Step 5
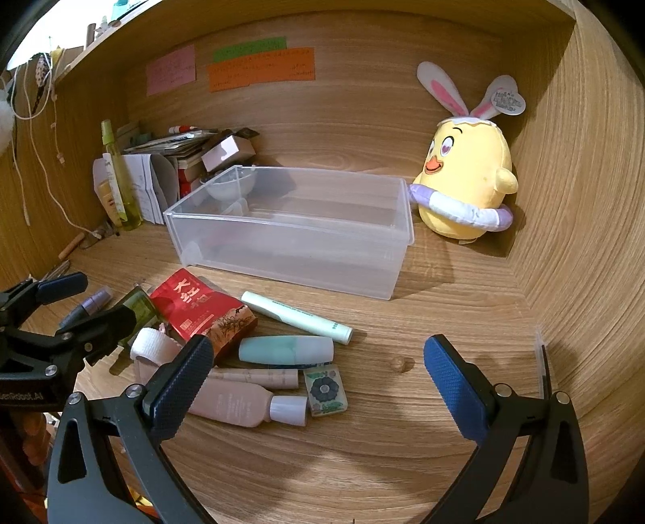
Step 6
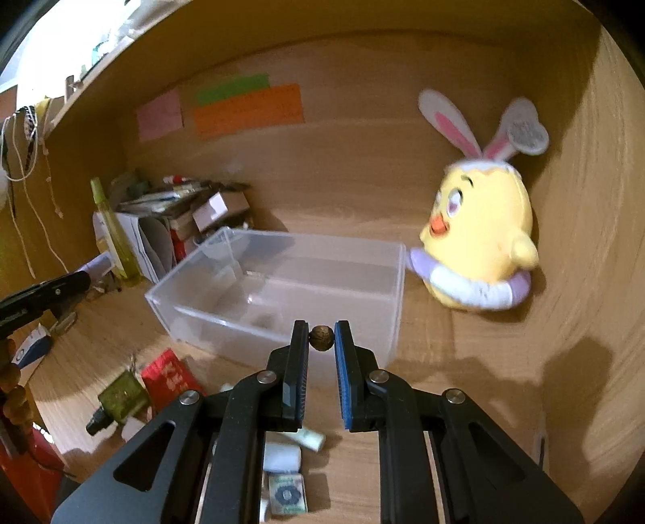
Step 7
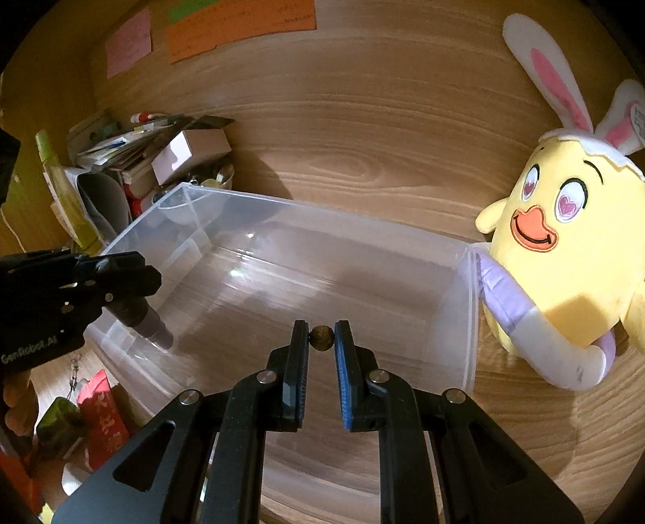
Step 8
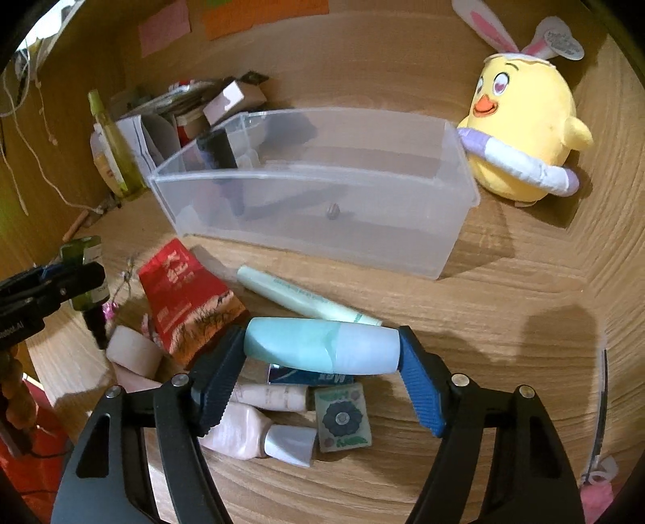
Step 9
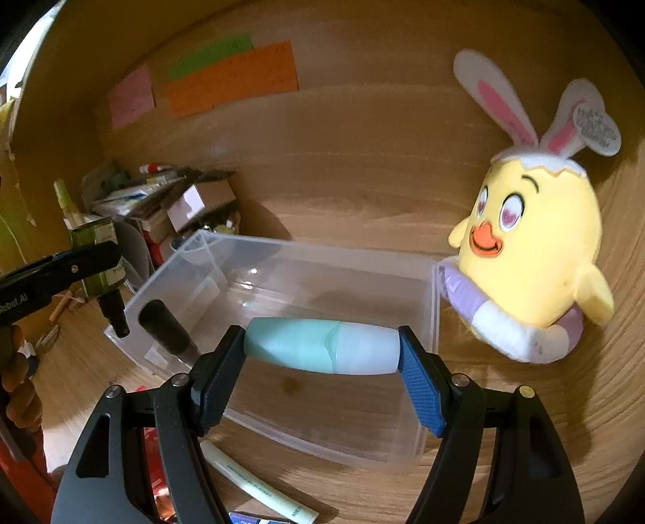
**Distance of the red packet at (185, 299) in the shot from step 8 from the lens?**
Depth: 146 millimeters.

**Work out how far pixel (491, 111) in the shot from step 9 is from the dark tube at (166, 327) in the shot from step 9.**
I'd say 338 millimeters.

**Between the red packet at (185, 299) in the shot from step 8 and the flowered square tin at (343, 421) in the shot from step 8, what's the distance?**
Best guess: 120 millimeters.

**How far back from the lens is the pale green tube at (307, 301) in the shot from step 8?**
Depth: 152 millimeters.

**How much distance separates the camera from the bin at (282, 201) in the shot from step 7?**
Roughly 174 millimeters.

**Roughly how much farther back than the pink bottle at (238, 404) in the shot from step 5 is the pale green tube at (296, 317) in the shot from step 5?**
That's about 63 millimeters.

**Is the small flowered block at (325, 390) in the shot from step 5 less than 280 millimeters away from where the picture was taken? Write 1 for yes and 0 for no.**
1

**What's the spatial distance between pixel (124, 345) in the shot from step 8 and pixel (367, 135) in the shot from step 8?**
About 294 millimeters.

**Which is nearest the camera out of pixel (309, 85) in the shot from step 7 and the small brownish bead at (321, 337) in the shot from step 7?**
The small brownish bead at (321, 337) in the shot from step 7 is nearer the lens.

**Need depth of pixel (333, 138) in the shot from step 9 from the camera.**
The depth is 255 millimeters.

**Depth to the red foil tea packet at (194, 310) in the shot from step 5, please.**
Around 199 millimeters.

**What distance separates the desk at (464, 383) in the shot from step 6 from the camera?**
The depth is 195 millimeters.

